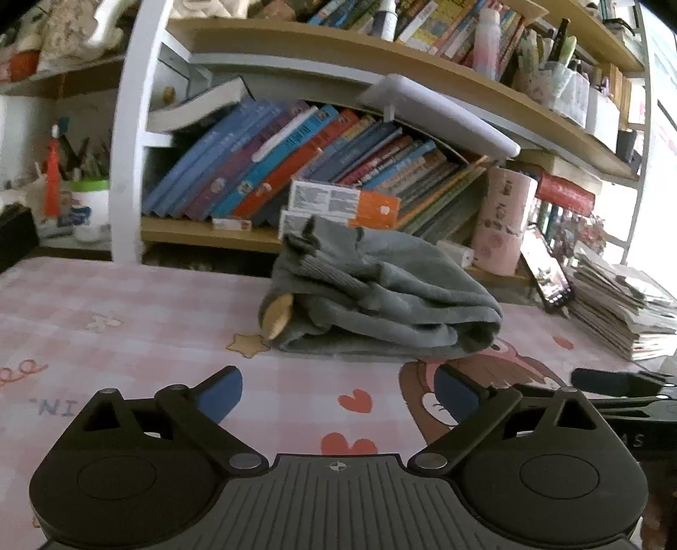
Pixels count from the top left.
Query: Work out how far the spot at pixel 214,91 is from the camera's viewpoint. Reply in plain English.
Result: The depth of the spot at pixel 214,91 is 324 mm.
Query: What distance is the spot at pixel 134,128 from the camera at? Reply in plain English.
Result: The photo places the spot at pixel 134,128 at a depth of 286 mm.
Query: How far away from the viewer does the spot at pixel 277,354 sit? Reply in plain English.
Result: Relative to the camera, the spot at pixel 277,354 sits at a depth of 249 mm.
